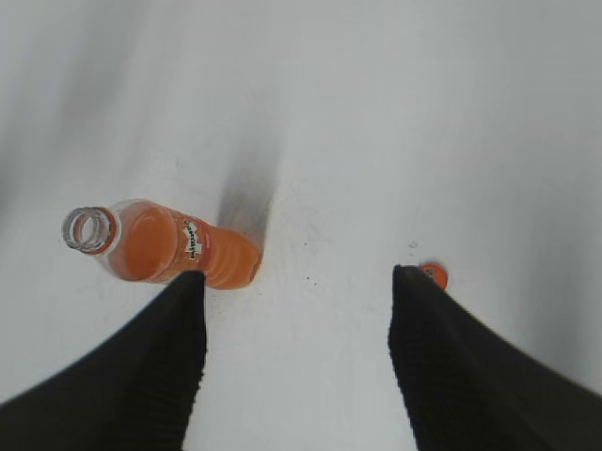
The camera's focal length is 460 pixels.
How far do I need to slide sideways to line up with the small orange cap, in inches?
Right: 5.5 inches.
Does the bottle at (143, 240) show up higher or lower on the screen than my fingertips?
Higher.
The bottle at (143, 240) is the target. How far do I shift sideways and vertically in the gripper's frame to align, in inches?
Left: 4.1 inches, then down: 3.1 inches.
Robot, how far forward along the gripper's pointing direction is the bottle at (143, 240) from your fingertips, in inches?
~7.2 inches.
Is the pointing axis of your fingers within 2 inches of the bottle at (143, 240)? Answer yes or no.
No.
